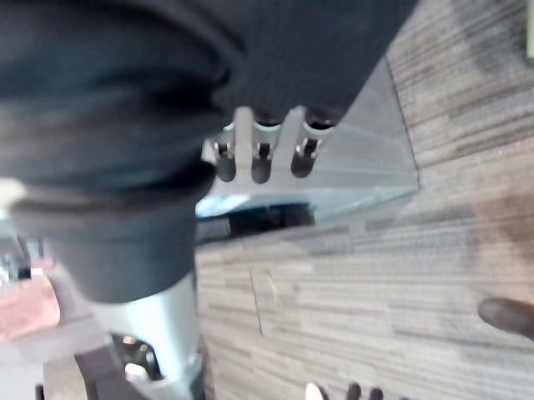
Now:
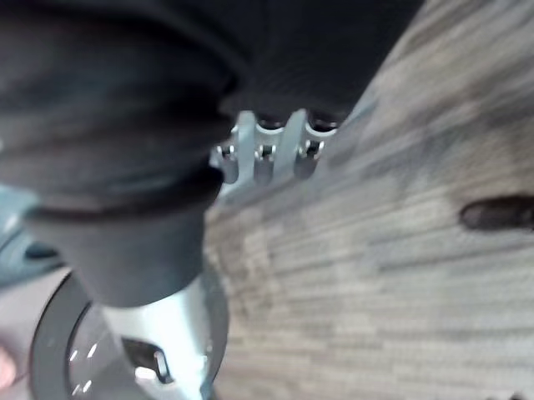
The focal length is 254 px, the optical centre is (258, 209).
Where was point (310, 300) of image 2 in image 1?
[322, 339]
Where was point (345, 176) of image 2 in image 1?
[380, 238]
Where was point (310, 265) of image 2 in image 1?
[330, 307]
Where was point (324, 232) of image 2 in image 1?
[349, 281]
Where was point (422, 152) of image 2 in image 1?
[456, 239]
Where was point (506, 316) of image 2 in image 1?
out of view
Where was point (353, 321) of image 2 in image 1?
[357, 373]
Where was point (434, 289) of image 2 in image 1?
[441, 368]
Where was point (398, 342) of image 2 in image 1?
out of view
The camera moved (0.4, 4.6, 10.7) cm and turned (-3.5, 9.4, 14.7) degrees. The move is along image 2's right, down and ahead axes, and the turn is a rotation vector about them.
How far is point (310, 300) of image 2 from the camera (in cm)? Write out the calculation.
Match in image 1: (322, 339)
Lens distortion: small
Corrected for the turn = (322, 339) rotated by (3.5, -9.4, -14.7) degrees = (305, 302)
Parallax in x = 305 - 310 = -5 px, too small to triangulate
Depth by eye: about 82.6 cm
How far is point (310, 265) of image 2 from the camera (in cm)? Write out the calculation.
Match in image 1: (330, 307)
Lens distortion: small
Corrected for the turn = (330, 307) rotated by (3.5, -9.4, -14.7) degrees = (305, 271)
Parallax in y = 271 - 265 = 6 px, too small to triangulate
Depth by eye: about 77.8 cm
